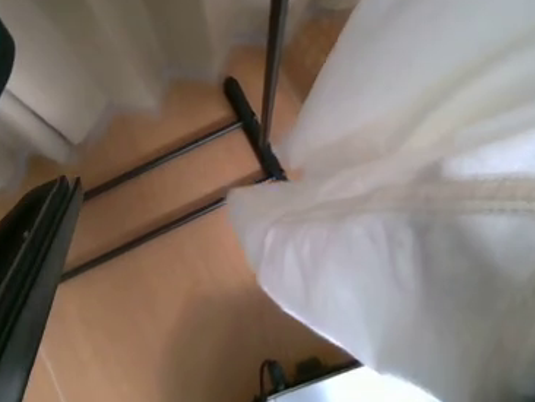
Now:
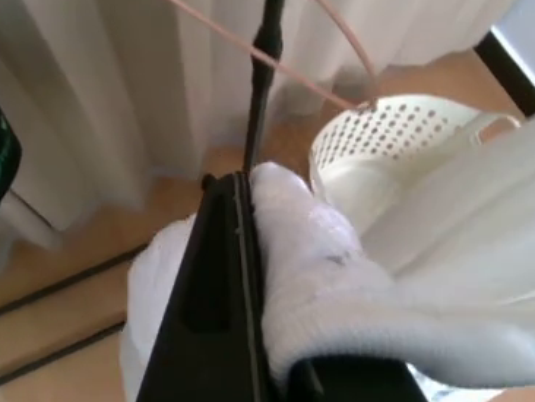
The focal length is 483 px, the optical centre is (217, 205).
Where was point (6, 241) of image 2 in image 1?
[20, 156]
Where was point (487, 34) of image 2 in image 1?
out of view
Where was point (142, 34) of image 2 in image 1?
out of view
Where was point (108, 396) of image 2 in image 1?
[133, 310]
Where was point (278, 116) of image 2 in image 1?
[308, 10]
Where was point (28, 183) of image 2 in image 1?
[37, 93]
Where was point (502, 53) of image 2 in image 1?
out of view
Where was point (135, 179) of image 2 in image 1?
[149, 84]
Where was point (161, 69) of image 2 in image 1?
out of view
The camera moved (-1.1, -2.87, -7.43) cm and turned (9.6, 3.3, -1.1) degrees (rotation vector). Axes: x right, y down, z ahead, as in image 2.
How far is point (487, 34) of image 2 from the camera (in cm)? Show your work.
In image 1: out of view, so can't triangulate
Depth by eye ≈ 145.2 cm
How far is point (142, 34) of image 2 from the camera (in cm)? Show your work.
In image 1: out of view, so can't triangulate
Depth by eye ≈ 83.1 cm
